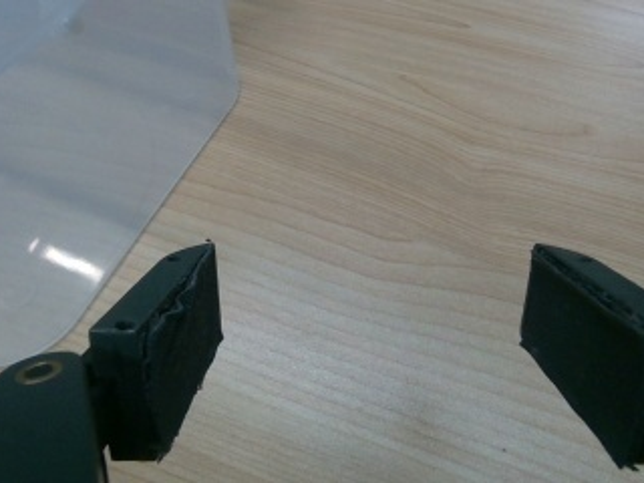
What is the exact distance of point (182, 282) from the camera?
8.1 cm

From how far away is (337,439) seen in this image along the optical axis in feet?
0.463

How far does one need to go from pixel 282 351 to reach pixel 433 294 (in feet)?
0.200

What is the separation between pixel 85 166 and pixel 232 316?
0.073 meters

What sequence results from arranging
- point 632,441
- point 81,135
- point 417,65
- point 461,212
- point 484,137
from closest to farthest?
point 632,441 < point 81,135 < point 461,212 < point 484,137 < point 417,65

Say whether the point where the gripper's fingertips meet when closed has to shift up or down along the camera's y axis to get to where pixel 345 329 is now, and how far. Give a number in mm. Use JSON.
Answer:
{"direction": "down", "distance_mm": 24}

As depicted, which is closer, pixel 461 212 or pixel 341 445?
pixel 341 445

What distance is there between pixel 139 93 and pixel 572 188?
0.599 feet

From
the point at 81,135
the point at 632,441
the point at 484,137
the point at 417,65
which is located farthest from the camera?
the point at 417,65

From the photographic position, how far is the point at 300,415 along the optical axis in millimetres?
145

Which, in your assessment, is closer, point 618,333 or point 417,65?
point 618,333

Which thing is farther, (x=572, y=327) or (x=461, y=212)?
(x=461, y=212)

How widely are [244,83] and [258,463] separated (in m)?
0.176

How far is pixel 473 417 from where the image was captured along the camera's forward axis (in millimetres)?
144

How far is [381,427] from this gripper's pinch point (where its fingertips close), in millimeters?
62

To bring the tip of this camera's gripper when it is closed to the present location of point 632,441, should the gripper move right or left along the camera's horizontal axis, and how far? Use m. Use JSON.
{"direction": "right", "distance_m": 0.038}

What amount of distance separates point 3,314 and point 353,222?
13.7 centimetres

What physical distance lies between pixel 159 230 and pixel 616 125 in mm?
221

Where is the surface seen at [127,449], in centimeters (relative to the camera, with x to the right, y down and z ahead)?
(-3.0, 3.3, 6.9)

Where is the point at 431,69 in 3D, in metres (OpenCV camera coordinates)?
(0.059, -0.092, 0.231)

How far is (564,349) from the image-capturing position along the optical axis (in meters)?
0.084

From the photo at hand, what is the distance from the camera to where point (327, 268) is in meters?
0.173

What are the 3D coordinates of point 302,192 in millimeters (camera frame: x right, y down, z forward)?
(-8, -21, 191)

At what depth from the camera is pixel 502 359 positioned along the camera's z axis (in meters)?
0.154

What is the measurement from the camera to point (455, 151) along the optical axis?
203mm

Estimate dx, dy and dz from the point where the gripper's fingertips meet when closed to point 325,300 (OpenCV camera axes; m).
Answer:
(-0.010, 0.014, 0.054)

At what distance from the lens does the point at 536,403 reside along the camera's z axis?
147mm
